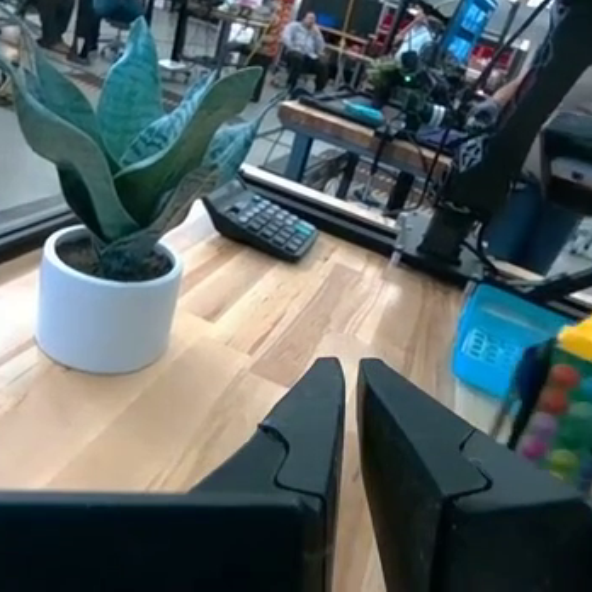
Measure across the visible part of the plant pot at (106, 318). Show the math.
Physical span: about 9.3 cm
Edge pixels: (39, 290), (173, 316)
Apparent span = sqrt((173 - 39)^2 + (316 - 290)^2) = 136 px
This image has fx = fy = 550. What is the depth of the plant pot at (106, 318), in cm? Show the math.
Distance = focal length * physical span / apparent span = 550 * 9.3 / 136 = 37.6 cm
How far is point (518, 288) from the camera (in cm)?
74.8
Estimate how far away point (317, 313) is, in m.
0.574
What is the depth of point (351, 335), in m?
0.554
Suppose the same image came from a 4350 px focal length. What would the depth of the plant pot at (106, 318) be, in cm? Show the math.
Distance = focal length * physical span / apparent span = 4350 * 9.3 / 136 = 297.5 cm
